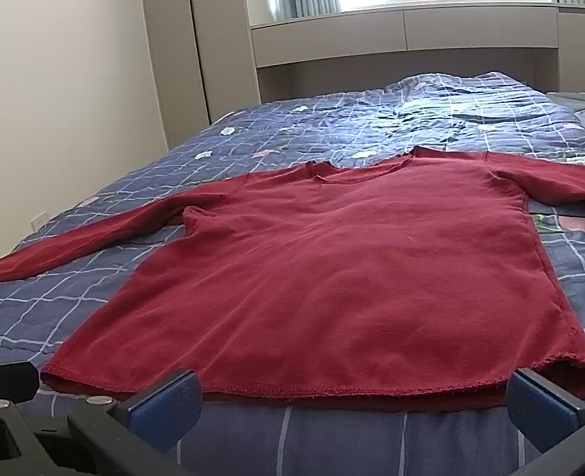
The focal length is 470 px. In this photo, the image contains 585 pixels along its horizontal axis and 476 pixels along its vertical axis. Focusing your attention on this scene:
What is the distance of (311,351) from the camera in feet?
0.96

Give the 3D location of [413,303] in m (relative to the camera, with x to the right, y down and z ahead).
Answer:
(0.085, 0.046, 0.326)

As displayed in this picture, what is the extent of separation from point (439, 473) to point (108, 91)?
2.10 metres

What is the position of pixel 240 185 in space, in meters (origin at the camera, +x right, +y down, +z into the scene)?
(-0.080, -0.080, 0.720)

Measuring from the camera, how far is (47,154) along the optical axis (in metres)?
1.60

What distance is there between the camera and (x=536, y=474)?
0.06 m

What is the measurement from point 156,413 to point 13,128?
1712 millimetres

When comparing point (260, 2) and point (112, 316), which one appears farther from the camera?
point (260, 2)

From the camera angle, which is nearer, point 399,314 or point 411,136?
point 399,314

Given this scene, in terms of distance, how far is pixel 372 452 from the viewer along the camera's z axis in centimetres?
23.1

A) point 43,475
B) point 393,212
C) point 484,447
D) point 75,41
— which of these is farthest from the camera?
point 75,41

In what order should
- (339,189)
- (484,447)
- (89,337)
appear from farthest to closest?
(339,189) > (89,337) > (484,447)

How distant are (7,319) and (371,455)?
0.43 m

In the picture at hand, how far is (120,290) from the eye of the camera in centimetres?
42.8

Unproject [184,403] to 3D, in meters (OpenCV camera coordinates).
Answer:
(-0.030, 0.045, 0.122)

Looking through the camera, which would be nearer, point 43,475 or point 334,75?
point 43,475

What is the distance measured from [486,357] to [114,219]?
584mm

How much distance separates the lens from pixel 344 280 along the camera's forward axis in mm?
363

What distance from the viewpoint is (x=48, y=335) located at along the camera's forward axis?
41.3 centimetres

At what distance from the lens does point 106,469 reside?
2.82 inches

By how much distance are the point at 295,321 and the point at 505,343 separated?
0.14 meters

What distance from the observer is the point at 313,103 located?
1.47 meters

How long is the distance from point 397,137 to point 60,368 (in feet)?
2.40
